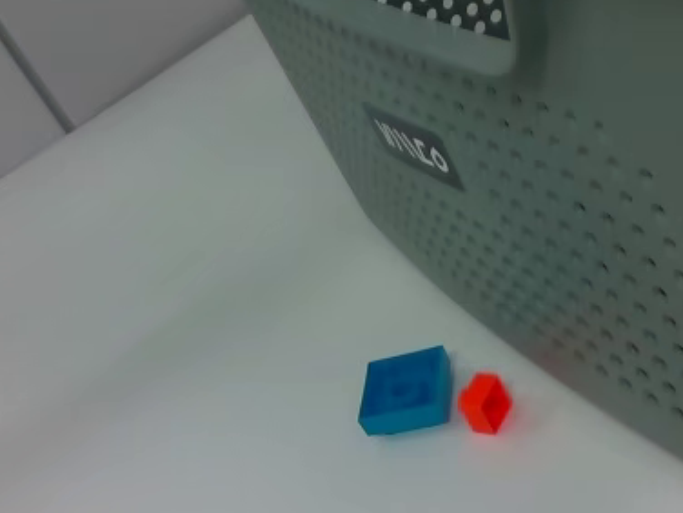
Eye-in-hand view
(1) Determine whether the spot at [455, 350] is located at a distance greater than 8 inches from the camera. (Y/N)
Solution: Y
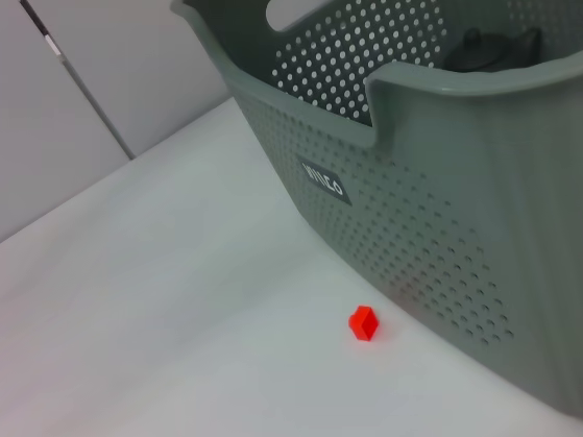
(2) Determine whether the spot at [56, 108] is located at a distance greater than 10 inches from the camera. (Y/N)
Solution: Y
